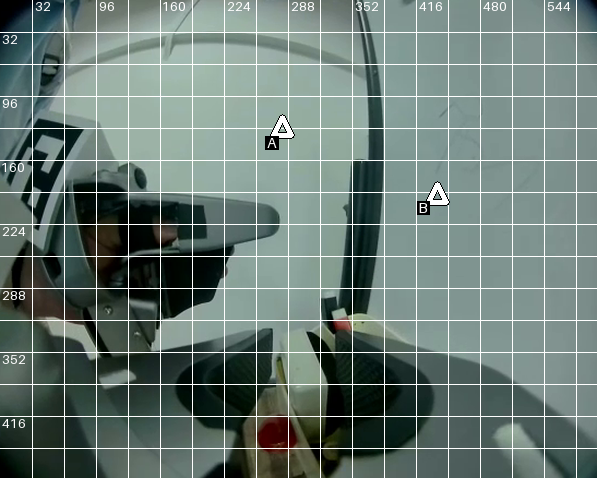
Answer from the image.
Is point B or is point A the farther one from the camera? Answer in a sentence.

Point A is further.

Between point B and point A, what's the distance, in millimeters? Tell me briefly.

809mm or so.

